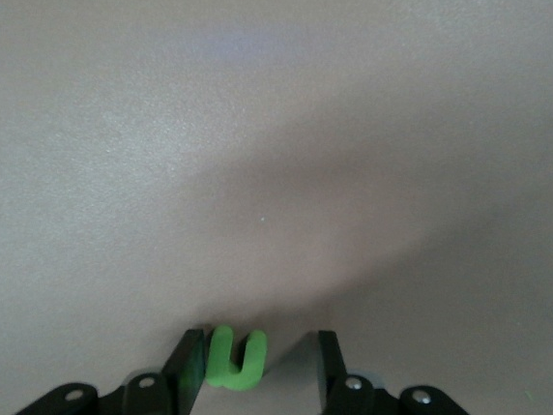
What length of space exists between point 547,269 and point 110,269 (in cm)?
18.4

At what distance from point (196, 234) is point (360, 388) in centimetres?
8.4

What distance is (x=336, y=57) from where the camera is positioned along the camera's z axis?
0.145 meters

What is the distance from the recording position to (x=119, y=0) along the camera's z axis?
14.4 centimetres

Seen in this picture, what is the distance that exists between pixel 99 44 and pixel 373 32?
10.6 centimetres

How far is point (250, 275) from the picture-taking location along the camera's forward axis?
0.510ft

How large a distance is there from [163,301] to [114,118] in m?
0.077

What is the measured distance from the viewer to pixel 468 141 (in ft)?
0.484

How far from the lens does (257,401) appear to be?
162mm

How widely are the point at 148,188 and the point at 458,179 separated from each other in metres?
0.126

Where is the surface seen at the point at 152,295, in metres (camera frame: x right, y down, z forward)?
(-0.052, 0.037, 0.157)

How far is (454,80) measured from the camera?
145mm

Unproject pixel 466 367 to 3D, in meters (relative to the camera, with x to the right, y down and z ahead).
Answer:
(0.083, 0.070, 0.159)

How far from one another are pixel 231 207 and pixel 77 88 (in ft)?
0.248

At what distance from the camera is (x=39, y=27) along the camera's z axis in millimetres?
146

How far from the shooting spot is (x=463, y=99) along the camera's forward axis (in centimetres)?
14.6

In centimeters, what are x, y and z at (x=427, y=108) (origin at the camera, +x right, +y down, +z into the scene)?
(6.0, -3.9, 14.6)

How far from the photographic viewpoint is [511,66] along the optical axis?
14.4 cm
